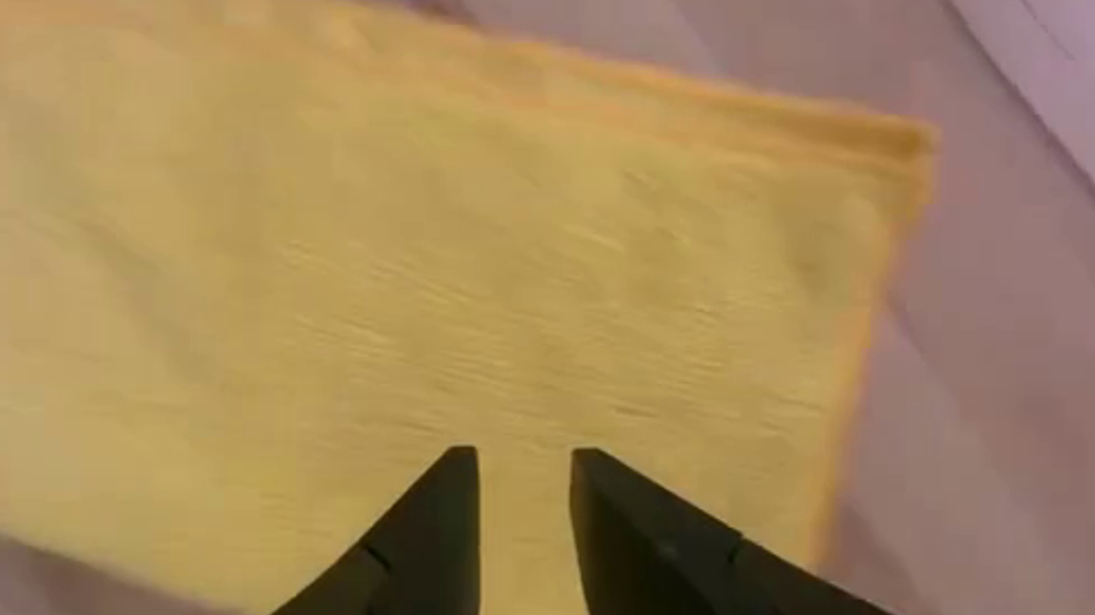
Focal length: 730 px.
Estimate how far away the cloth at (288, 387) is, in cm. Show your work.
Physical size ≈ 16.1 cm
Edge pixels: (240, 612), (372, 5)
Size in pixels = √((372 − 240)² + (612 − 5)²) = 621 px
Distance = focal length × physical size ÷ size in pixels = 730 × 16.1 ÷ 621 = 18.9 cm
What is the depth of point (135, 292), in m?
0.193
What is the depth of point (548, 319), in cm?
18.2
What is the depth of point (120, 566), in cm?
18.8
